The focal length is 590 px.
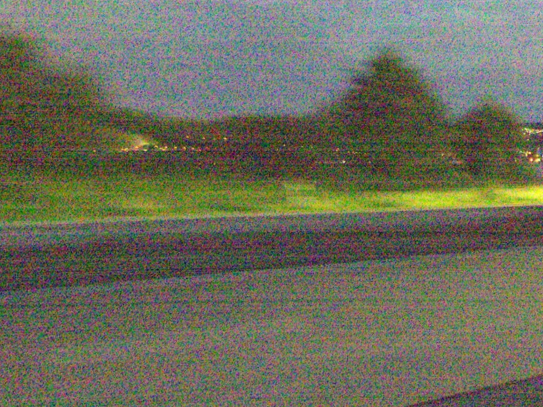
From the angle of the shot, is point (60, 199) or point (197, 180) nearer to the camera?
point (60, 199)

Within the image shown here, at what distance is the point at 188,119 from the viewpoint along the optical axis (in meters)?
27.9

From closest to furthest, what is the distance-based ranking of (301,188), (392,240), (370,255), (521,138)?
1. (370,255)
2. (392,240)
3. (301,188)
4. (521,138)

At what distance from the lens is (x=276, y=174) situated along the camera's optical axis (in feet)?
95.0

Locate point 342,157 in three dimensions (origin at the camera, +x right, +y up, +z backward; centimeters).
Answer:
(370, 225, -3040)

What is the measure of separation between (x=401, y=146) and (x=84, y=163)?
14.9 m

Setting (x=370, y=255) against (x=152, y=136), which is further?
(x=152, y=136)

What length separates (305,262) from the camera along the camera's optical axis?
4913 mm

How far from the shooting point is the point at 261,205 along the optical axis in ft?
81.1

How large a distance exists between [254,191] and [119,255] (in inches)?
845

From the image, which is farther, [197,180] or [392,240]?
[197,180]

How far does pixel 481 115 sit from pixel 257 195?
14.9m

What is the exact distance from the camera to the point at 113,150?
27900 millimetres

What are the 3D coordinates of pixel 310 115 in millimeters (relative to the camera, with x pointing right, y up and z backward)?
(2041, 4324, -30436)

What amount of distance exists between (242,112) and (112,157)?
6.01m

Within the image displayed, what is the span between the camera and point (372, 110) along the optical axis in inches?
1202

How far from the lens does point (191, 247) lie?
6.40 m

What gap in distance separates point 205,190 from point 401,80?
1273cm

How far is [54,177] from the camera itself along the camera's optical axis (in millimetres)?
25571

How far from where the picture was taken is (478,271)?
392 cm

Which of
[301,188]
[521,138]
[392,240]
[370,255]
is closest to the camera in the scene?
[370,255]

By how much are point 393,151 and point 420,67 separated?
5.93 metres

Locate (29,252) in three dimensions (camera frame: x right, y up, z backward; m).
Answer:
(-2.23, -0.42, -6.19)
